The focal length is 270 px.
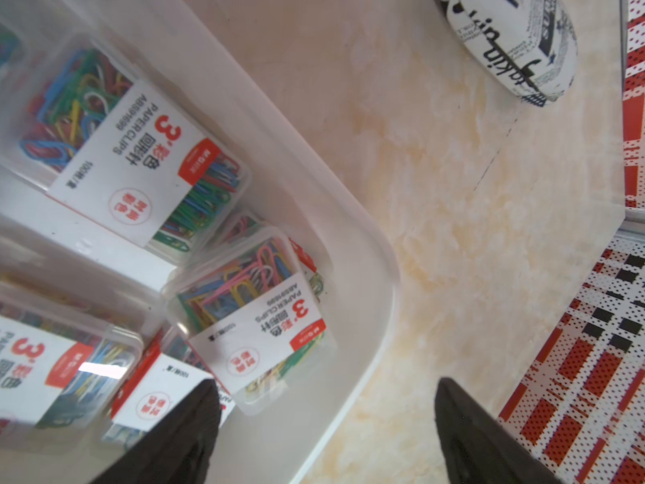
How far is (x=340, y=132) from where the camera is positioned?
0.16m

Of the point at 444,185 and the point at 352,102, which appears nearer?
the point at 352,102

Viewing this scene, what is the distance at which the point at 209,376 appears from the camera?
5.26 inches

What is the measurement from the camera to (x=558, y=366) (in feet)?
1.51

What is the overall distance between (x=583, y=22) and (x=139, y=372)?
417 millimetres

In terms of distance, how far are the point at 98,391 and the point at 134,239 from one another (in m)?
0.06

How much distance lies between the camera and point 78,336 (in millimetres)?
107

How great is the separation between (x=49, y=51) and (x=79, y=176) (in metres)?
0.04

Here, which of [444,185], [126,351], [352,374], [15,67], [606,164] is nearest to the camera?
[15,67]

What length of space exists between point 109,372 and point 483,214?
288 millimetres

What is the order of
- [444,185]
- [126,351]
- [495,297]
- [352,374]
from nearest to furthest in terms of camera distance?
1. [126,351]
2. [352,374]
3. [444,185]
4. [495,297]

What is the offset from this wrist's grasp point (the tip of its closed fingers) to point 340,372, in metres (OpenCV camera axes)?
(0.009, 0.017, 0.053)

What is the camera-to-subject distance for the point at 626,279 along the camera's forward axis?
18.22 inches

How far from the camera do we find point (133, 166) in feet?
0.33

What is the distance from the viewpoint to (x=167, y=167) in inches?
4.09

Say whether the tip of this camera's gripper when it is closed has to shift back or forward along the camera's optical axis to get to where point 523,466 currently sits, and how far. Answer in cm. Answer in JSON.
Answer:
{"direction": "back", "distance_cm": 3.6}

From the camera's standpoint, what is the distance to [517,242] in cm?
29.7

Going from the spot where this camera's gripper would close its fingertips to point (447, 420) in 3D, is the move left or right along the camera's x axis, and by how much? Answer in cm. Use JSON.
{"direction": "right", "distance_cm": 3.8}

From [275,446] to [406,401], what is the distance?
18.0cm

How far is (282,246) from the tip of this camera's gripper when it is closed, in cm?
5.4

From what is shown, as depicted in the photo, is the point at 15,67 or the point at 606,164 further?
the point at 606,164

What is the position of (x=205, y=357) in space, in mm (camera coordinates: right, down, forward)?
(-45, 41, 106)

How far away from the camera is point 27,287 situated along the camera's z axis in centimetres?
10.4

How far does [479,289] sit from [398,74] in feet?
0.72

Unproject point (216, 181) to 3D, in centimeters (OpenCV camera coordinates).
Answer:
(-4.4, -2.4, 11.4)

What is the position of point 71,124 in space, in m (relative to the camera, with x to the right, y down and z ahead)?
(-0.084, -0.037, 0.092)

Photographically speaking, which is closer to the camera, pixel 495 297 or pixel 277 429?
pixel 277 429
